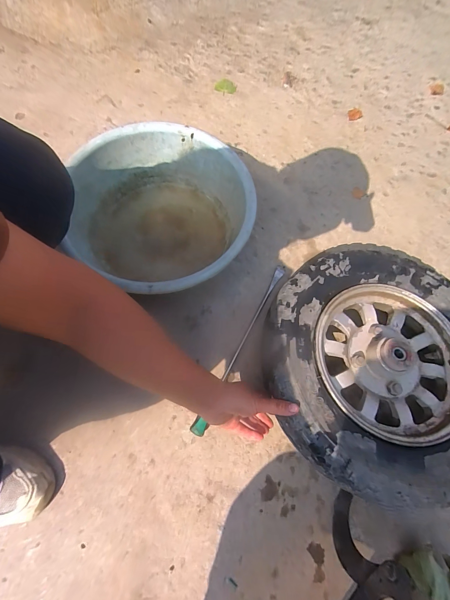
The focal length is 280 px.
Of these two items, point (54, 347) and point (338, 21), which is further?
point (338, 21)

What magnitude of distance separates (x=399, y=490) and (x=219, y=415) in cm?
25.8

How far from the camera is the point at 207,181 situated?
2.122 feet

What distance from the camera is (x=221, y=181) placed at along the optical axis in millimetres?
619

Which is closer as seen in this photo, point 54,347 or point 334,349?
point 334,349

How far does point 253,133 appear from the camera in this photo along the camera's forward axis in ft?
2.497

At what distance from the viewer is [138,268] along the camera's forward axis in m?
0.604

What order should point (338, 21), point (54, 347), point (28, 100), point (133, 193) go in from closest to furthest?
point (54, 347) < point (133, 193) < point (28, 100) < point (338, 21)

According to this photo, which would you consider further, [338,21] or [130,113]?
[338,21]

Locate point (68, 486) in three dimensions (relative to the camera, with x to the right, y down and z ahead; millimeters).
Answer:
(-272, 324, 488)

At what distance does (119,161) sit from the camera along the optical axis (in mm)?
607

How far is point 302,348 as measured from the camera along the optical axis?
0.456 metres

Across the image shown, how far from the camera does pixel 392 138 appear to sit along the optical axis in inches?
29.17

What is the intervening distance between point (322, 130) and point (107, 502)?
38.06 inches

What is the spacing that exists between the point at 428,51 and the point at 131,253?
104.4cm

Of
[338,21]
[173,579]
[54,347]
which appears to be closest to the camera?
[173,579]

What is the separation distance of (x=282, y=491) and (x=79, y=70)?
3.855ft

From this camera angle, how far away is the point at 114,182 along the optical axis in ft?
2.059

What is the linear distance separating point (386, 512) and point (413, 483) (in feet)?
0.591

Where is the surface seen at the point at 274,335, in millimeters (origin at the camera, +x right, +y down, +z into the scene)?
(82, 59, 466)

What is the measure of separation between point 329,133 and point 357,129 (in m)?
0.074

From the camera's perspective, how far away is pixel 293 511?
49.5 cm

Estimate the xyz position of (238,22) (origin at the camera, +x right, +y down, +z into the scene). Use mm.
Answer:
(41, -847, 860)
